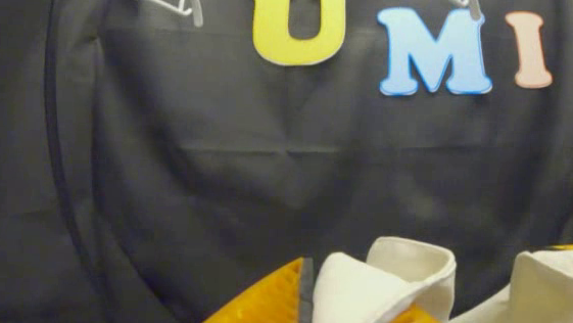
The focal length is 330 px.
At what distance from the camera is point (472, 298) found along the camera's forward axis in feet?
3.202

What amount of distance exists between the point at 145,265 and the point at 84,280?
9.24 inches

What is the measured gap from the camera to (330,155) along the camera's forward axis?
35.38 inches

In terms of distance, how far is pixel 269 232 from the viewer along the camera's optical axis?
3.084 feet

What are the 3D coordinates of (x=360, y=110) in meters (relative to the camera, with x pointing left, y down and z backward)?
(-0.204, -0.156, -0.880)

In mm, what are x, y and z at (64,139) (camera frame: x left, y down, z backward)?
(658, -31, -814)

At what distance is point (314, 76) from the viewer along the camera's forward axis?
0.875 meters

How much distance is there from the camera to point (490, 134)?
33.61 inches

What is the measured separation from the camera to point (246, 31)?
87.6cm

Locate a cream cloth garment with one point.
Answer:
(369, 305)

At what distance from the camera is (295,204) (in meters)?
0.922

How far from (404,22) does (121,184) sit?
103.9cm

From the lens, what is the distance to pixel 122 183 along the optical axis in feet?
3.100

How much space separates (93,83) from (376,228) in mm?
1003

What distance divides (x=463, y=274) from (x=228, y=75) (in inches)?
41.75
